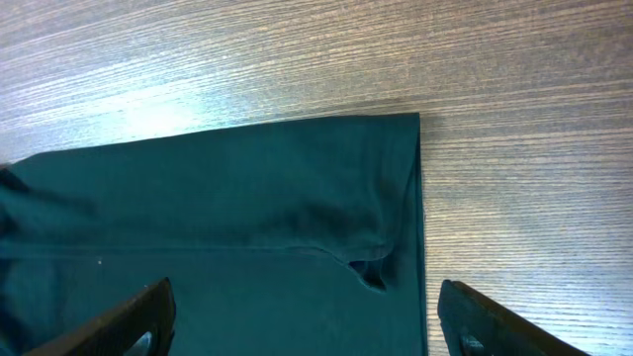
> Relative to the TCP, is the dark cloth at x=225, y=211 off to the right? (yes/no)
No
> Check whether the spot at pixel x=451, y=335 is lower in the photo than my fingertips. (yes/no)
Yes
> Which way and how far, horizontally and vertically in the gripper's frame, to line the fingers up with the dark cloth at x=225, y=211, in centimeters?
7.4 centimeters to the left, then 6.4 centimeters down
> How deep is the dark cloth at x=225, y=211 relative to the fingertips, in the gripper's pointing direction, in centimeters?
Approx. 15.6 centimeters
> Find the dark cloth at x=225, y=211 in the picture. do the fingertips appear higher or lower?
Lower
